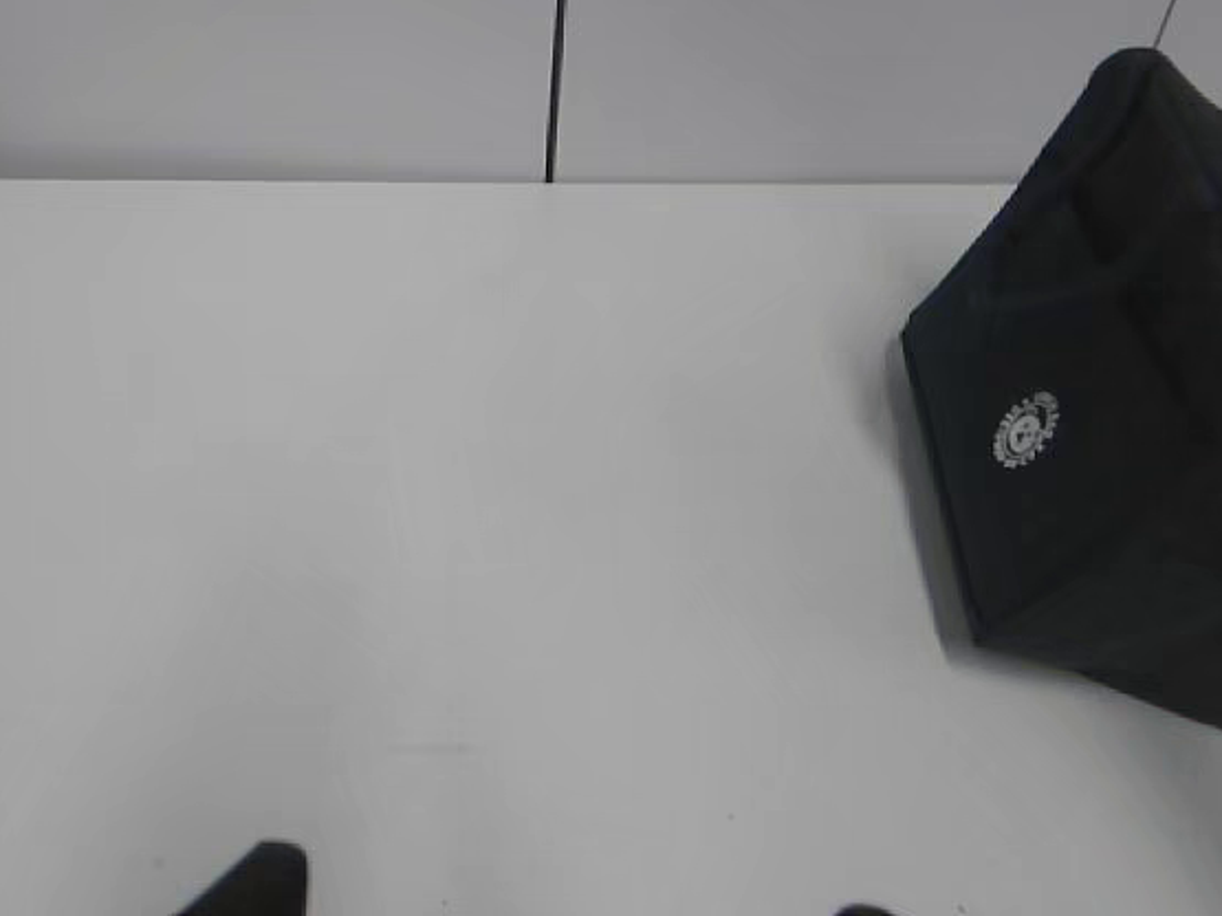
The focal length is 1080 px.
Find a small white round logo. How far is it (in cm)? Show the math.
Position in the image: (1024, 430)
Opposite edges: (996, 459), (1055, 399)
Size in the image = √((1055 − 996)² + (459 − 399)²) = 84 px
Physical size ≈ 3.3 cm
Distance = focal length × physical size ÷ size in the image = 1080 × 3.3 ÷ 84 = 42.4 cm
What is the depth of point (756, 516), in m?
0.463
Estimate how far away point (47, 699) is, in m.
0.401
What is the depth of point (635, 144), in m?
0.687
